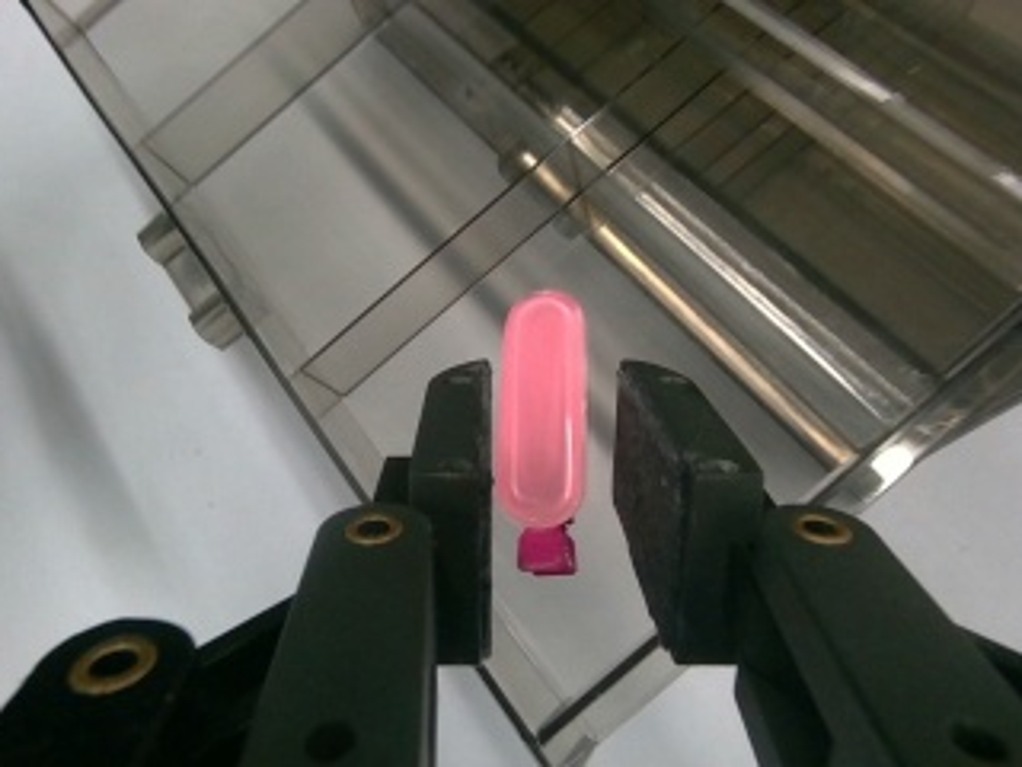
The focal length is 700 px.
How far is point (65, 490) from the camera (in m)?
0.23
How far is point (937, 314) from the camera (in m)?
0.18
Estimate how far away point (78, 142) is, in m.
0.28
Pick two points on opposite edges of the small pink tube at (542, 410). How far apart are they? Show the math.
Physical size: about 4.3 cm
Edges: (534, 570), (549, 292)
Size in pixels = sqrt((549 - 534)^2 + (570 - 292)^2) = 278 px
